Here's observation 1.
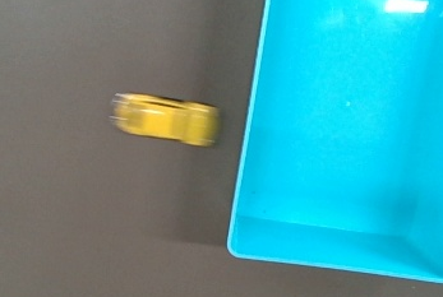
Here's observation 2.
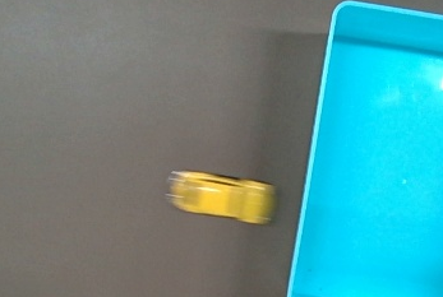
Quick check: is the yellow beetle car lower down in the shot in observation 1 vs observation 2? No.
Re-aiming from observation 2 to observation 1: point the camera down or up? Down.
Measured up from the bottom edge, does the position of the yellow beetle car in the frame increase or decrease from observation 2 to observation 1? Increase.
